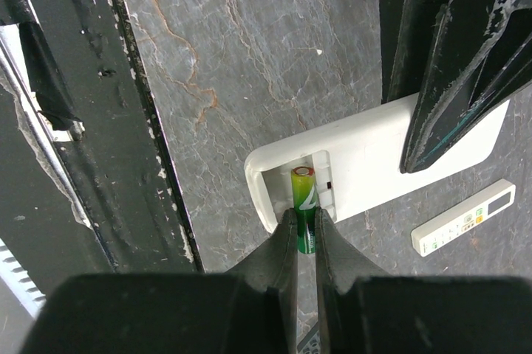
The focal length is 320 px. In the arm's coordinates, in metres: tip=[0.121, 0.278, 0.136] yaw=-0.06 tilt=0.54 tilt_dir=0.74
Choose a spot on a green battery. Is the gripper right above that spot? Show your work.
Green battery: pixel (301, 173)
Spot straight below the gripper: (246, 128)
Error right in the picture ≈ -0.006 m, ignoring height (the point only appears right of the landing spot because of the viewpoint)
Error up in the picture ≈ 0.026 m, ignoring height (the point only appears below the landing spot because of the viewpoint)
Picture right, in the arm's axes = (cos(yaw), sin(yaw)) = (cos(-0.06), sin(-0.06)) = (0.998, -0.060)
Picture up, in the arm's axes = (-sin(yaw), cos(yaw)) = (0.060, 0.998)
Move = error right × picture right + error up × picture up = -0.006 × (0.998, -0.060) + 0.026 × (0.060, 0.998) = (-0.004, 0.026) m
New position = tip + move = (0.121, 0.278) + (-0.004, 0.026) = (0.117, 0.304) m
Length of the move = √((-0.004)² + 0.026²) = 0.026 m
Lined up (within 0.02 m)? 0.026 ≥ 0.02, so no
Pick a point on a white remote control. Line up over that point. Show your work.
White remote control: pixel (441, 230)
Spot straight below the gripper: (246, 128)
Error right in the picture ≈ 0.220 m
Error up in the picture ≈ -0.159 m
Picture right, in the arm's axes = (cos(yaw), sin(yaw)) = (cos(-0.06), sin(-0.06)) = (0.998, -0.060)
Picture up, in the arm's axes = (-sin(yaw), cos(yaw)) = (0.060, 0.998)
Move = error right × picture right + error up × picture up = 0.220 × (0.998, -0.060) + (-0.159) × (0.060, 0.998) = (0.210, -0.172) m
New position = tip + move = (0.121, 0.278) + (0.210, -0.172) = (0.331, 0.106) m
Length of the move = √(0.210² + (-0.172)²) = 0.271 m
Lined up before moving (within 0.02 m)? 0.271 ≥ 0.02, so no
